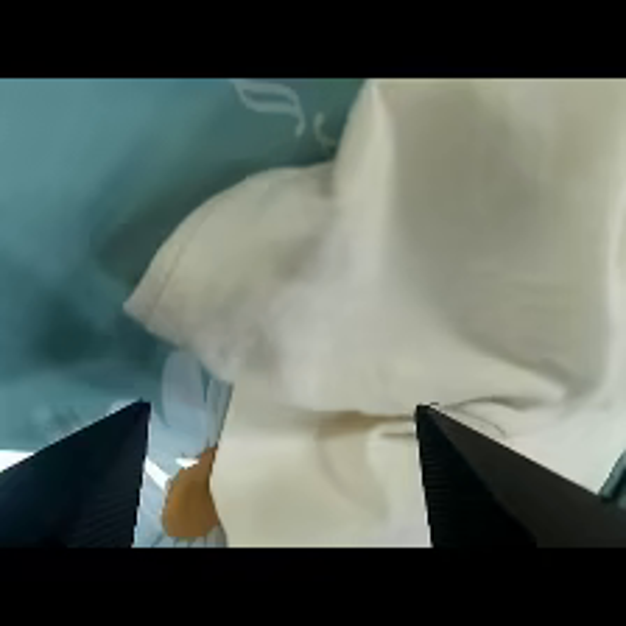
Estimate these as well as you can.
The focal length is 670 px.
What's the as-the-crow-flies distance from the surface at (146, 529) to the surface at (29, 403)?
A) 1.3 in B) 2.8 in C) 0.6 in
B)

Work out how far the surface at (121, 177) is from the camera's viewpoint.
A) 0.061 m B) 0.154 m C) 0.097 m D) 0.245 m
B)

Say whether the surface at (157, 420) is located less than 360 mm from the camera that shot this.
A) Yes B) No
A)

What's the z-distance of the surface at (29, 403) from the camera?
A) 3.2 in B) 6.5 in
B)

